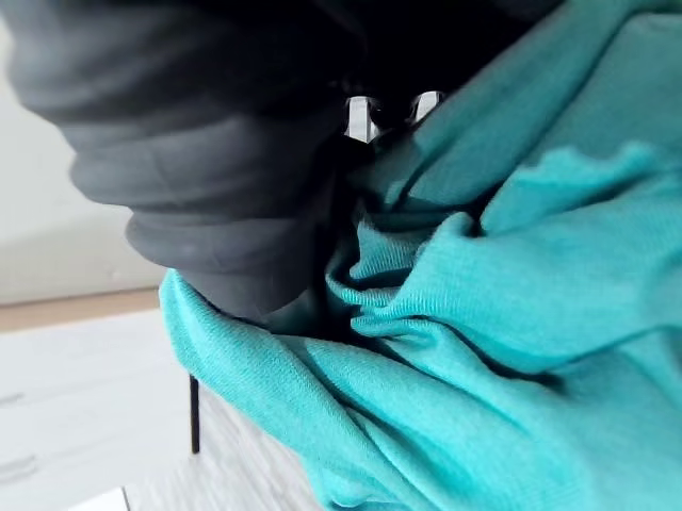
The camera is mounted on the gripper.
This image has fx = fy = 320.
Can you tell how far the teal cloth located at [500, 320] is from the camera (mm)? 61 mm
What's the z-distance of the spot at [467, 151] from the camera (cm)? 6 cm
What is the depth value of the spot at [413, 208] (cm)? 7 cm
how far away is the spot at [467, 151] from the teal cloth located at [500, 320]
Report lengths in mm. 34 mm
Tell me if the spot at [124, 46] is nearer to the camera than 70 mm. Yes
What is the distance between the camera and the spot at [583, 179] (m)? 0.06 m
